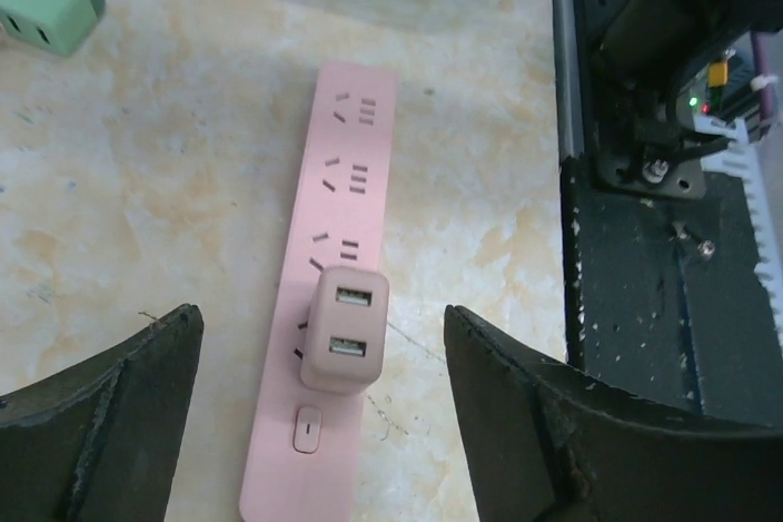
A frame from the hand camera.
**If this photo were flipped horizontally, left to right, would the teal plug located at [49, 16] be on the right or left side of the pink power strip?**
Right.

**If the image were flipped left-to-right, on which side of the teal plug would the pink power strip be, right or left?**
Left.

